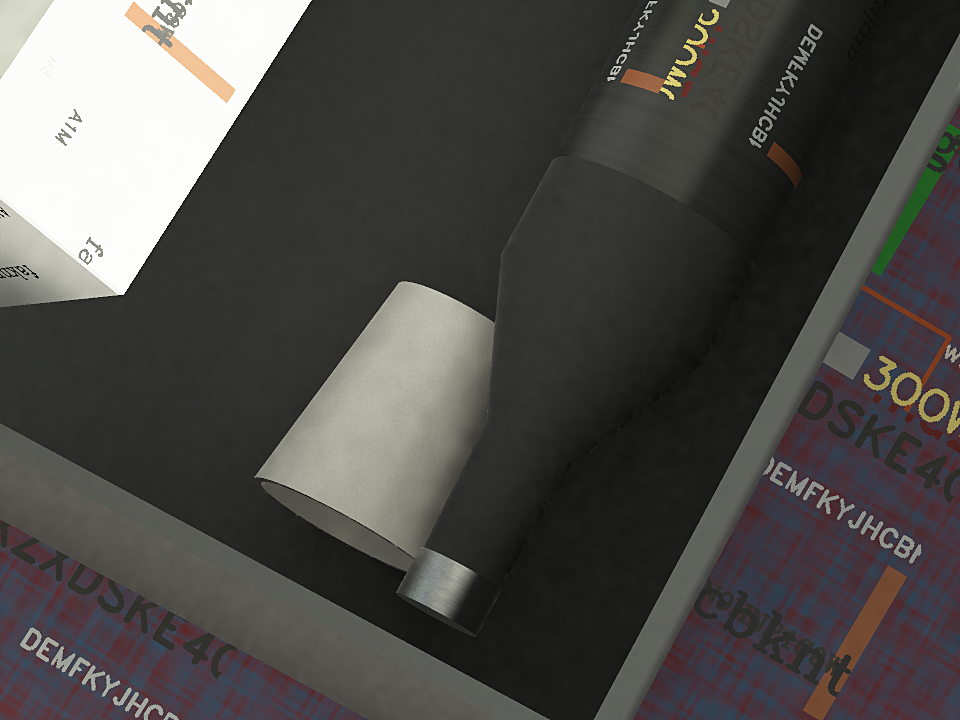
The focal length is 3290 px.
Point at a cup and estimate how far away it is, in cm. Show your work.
Position in the image: (389, 427)
Edges: (329, 376), (464, 462)
Size in the image = √((464 - 329)² + (462 - 376)²) = 160 px
True size ≈ 5.4 cm
Distance from the camera = focal length · true size / size in the image = 3290 · 5.4 / 160 = 111.0 cm
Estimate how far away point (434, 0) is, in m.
1.179
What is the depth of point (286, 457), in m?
1.087
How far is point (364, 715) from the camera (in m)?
1.121
